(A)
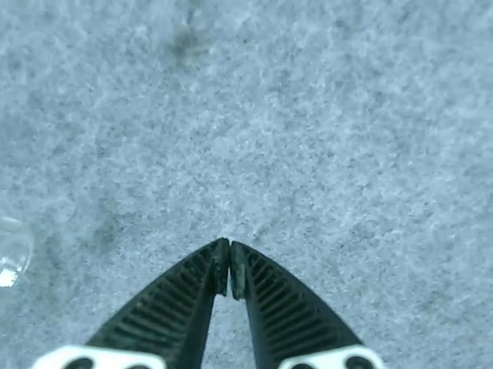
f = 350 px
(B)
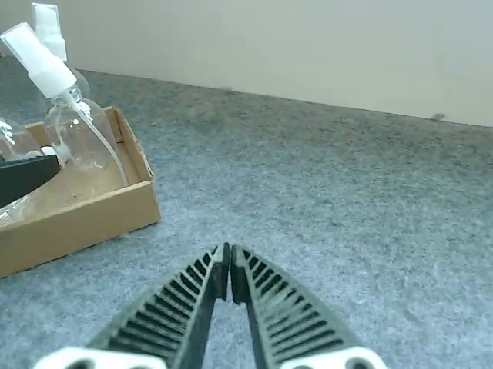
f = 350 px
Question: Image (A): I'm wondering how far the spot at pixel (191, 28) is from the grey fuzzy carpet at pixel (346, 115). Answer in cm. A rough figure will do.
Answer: 7 cm

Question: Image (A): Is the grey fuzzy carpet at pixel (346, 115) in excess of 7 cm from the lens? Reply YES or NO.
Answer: YES

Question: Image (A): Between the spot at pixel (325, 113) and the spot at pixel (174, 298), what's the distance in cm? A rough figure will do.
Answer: 9 cm

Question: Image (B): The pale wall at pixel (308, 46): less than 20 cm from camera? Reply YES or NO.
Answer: NO

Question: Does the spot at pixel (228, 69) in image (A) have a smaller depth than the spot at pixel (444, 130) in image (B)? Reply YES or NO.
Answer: YES

